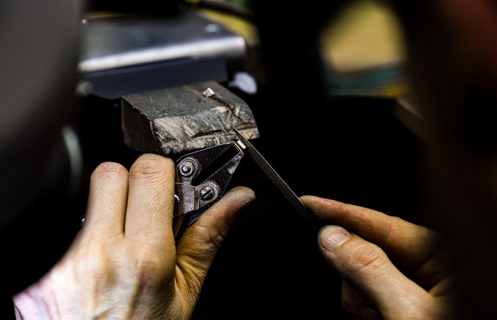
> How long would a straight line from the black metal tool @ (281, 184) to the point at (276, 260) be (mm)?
82
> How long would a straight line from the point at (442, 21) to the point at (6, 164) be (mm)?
150
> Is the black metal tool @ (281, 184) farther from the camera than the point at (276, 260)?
no
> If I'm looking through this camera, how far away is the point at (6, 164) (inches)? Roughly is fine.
7
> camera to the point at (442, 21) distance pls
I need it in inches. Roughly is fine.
5
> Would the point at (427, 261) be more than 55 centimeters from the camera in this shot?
no
